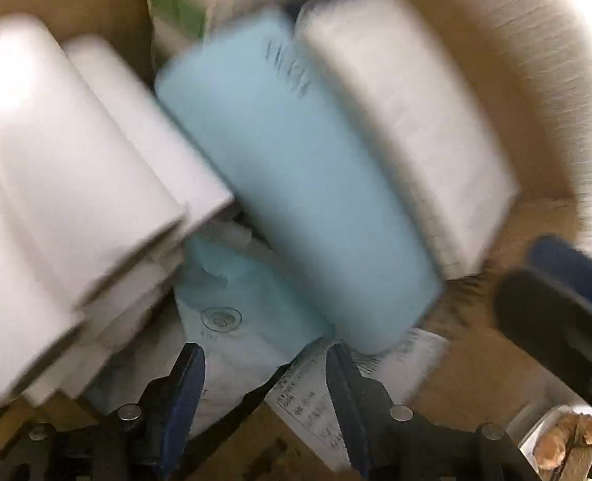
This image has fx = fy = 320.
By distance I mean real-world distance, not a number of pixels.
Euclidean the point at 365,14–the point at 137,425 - 179 mm
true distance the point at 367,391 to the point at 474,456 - 38 mm
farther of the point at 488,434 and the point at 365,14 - the point at 365,14
